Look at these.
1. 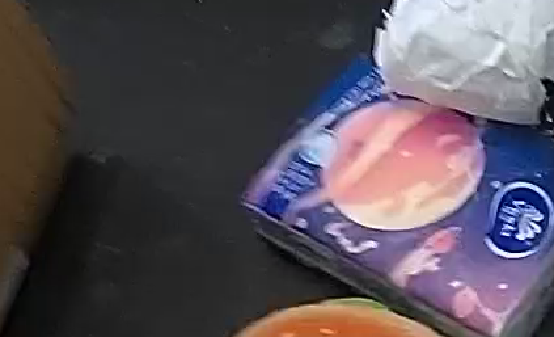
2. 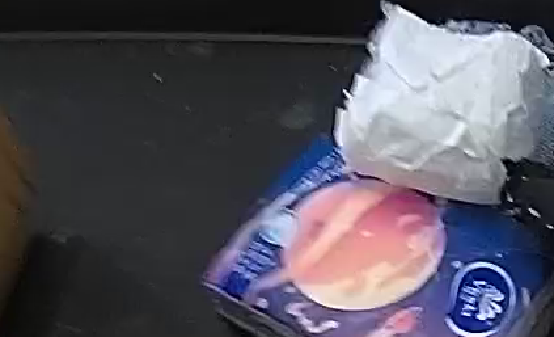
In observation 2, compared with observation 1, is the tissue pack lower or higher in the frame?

lower

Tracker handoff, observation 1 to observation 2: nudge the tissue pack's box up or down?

down

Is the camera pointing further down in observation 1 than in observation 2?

yes

